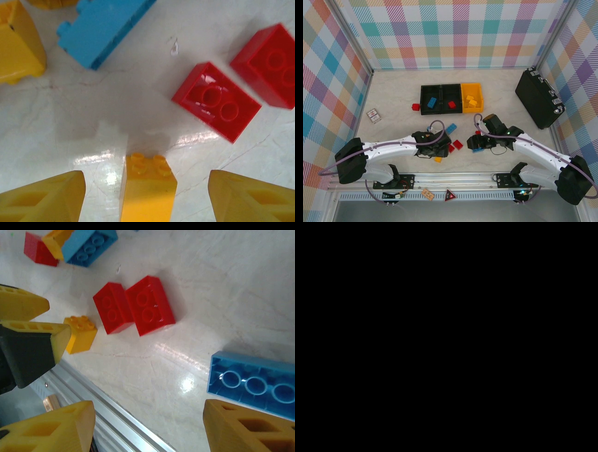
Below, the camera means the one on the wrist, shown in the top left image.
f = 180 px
Relative to where the gripper currently aims, the yellow brick at (148, 196) lies 0 cm to the right and 2 cm down.
Measured from the camera, the yellow brick at (148, 196) is 11 cm away.
